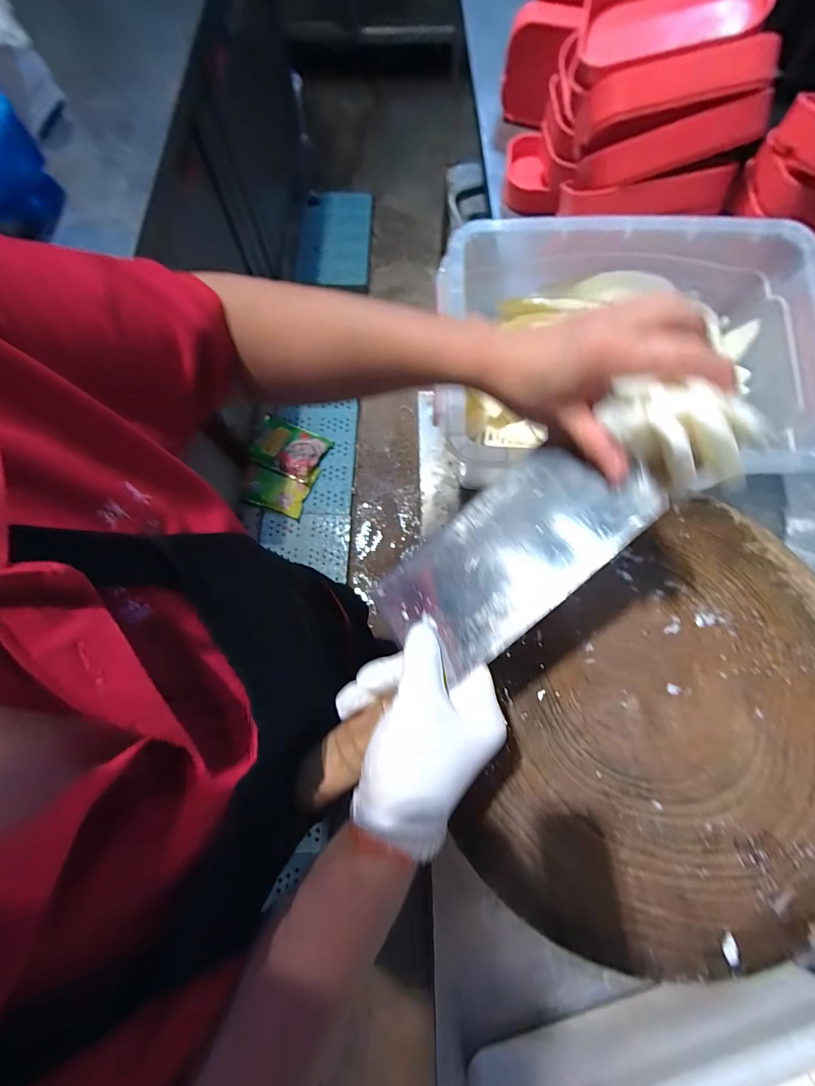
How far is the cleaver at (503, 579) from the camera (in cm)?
27.0
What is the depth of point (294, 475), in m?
1.29
